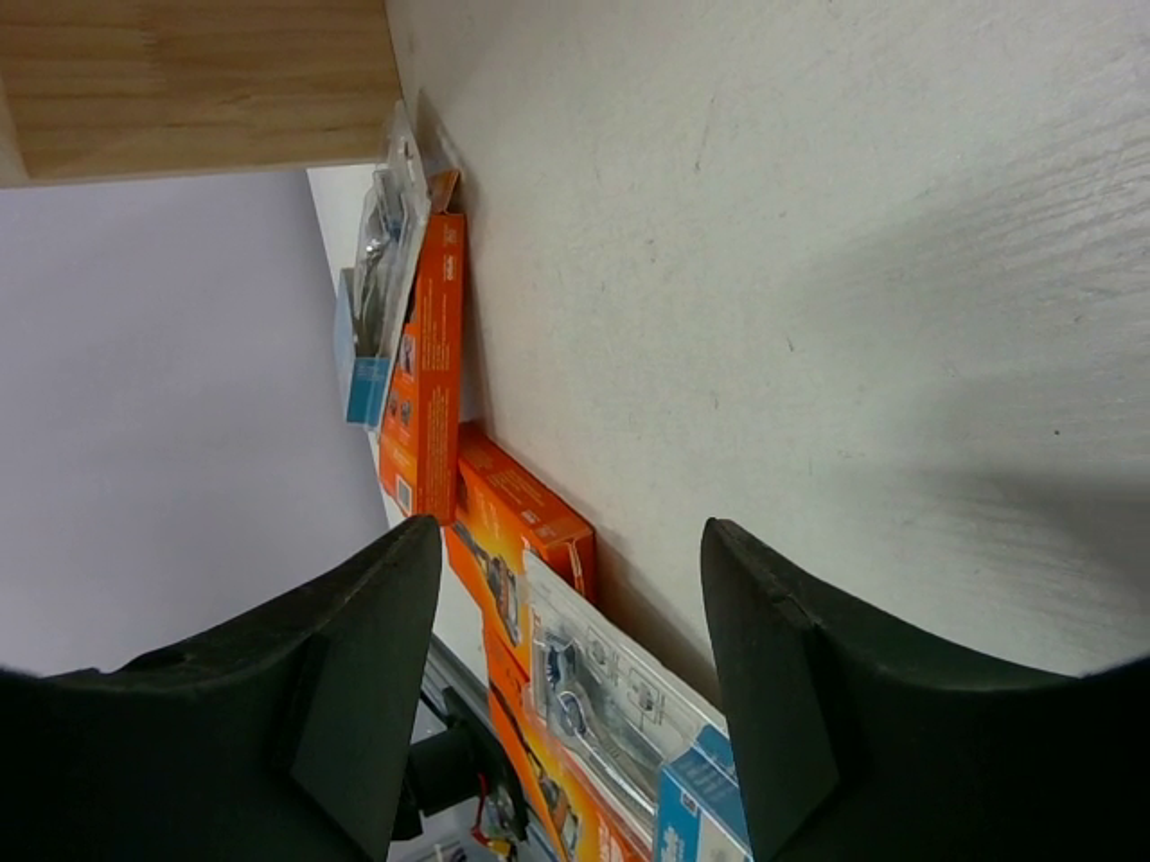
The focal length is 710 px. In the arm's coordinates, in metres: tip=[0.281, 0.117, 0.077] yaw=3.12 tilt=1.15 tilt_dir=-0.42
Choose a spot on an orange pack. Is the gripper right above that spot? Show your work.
Orange pack: at (584, 834)
Going straight down, the gripper lands at: (820, 443)
Gap right in the image ≈ -0.073 m
Gap up in the image ≈ -0.257 m
Image right, in the arm's axes = (cos(yaw), sin(yaw)) = (cos(3.12), sin(3.12)) = (-1.000, 0.022)
Image up, in the arm's axes = (-sin(yaw), cos(yaw)) = (-0.022, -1.000)
Move = gap right × image right + gap up × image up = -0.073 × (-1.000, 0.022) + (-0.257) × (-0.022, -1.000) = (0.079, 0.255) m
Goal = tip + move = (0.281, 0.117) + (0.079, 0.255) = (0.360, 0.372) m
Length of the move = √(0.079² + 0.255²) = 0.267 m
Lined up (within 0.02 m)? 0.267 ≥ 0.02, so no
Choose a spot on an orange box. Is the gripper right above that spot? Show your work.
Orange box: at (421, 413)
Going straight down, the gripper lands at: (820, 443)
Gap right in the image ≈ -0.233 m
Gap up in the image ≈ -0.092 m, ignoring height (the point only appears above the landing spot because of the viewpoint)
Image right, in the arm's axes = (cos(yaw), sin(yaw)) = (cos(3.12), sin(3.12)) = (-1.000, 0.022)
Image up, in the arm's axes = (-sin(yaw), cos(yaw)) = (-0.022, -1.000)
Move = gap right × image right + gap up × image up = -0.233 × (-1.000, 0.022) + (-0.092) × (-0.022, -1.000) = (0.235, 0.087) m
Goal = tip + move = (0.281, 0.117) + (0.235, 0.087) = (0.516, 0.204) m
Length of the move = √(0.235² + 0.087²) = 0.251 m
Lined up (within 0.02 m)? 0.251 ≥ 0.02, so no
